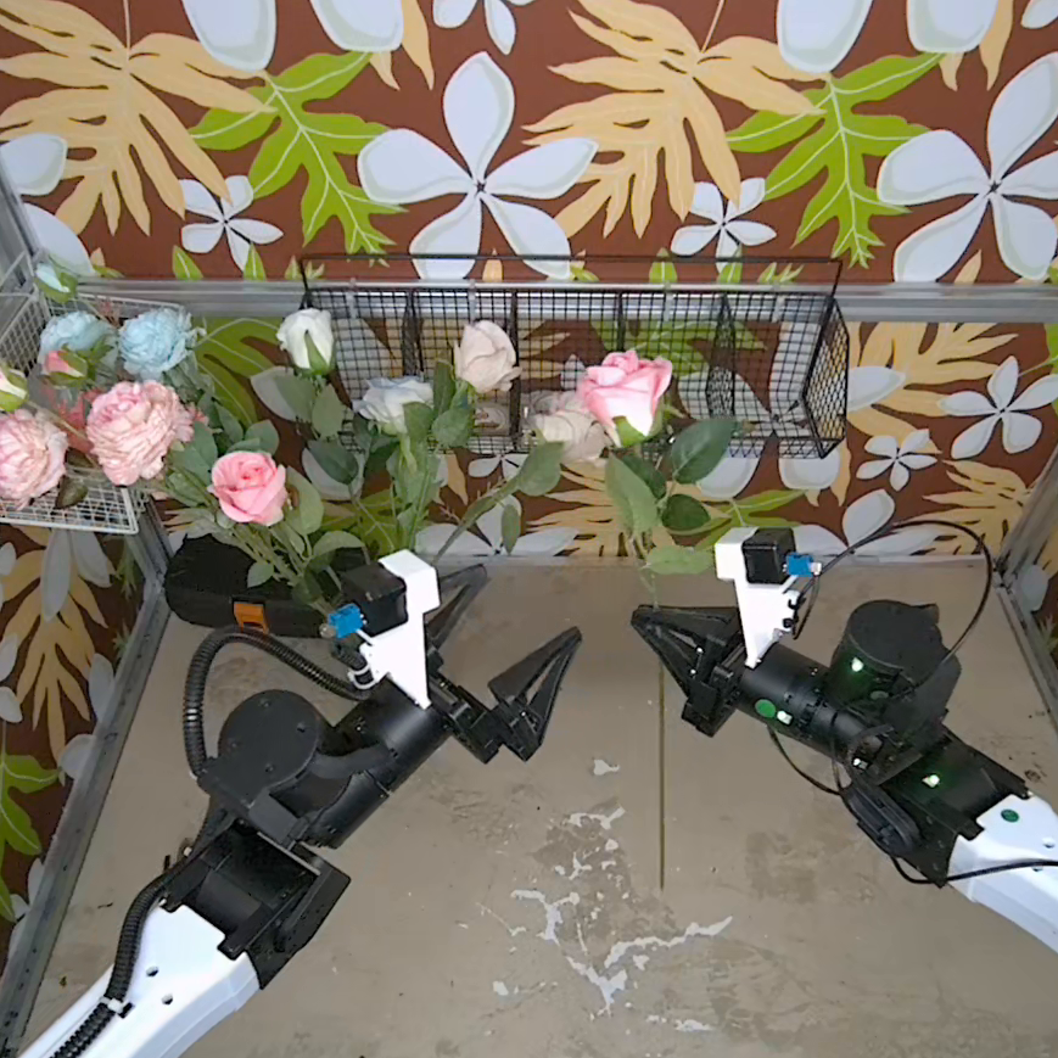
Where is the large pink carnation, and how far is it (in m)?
(134, 427), 0.624 m
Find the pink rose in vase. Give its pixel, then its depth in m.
(253, 488), 0.647 m
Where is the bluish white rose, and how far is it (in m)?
(384, 399), 0.816 m
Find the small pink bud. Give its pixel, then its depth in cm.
(0, 386), 58.4 cm
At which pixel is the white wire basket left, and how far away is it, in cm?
(54, 410), 63.4 cm
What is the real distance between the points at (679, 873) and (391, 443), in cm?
53.1
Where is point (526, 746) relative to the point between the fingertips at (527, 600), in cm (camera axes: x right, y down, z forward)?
0.0, 9.4, -4.2
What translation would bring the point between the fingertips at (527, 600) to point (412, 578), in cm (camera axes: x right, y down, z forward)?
-6.5, -0.7, -9.4
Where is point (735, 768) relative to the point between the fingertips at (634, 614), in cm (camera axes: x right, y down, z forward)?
7.1, 11.6, -3.3
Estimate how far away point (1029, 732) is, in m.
1.062
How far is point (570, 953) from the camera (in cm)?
89.2
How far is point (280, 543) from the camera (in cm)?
73.5
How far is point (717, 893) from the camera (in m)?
0.936
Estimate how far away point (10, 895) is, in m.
0.927
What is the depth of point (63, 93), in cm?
81.9
